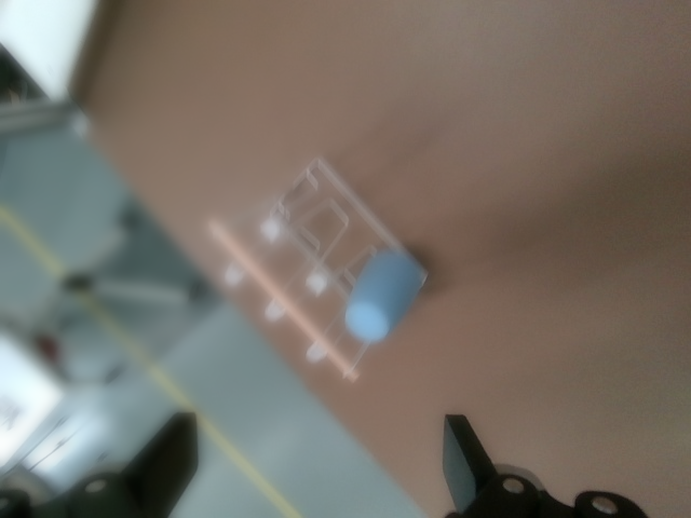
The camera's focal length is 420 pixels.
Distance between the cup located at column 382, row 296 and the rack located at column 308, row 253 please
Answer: Close to 19.1 cm.
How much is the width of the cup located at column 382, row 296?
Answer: 7.1 cm or so.
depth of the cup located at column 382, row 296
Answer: Its depth is about 47.4 cm.
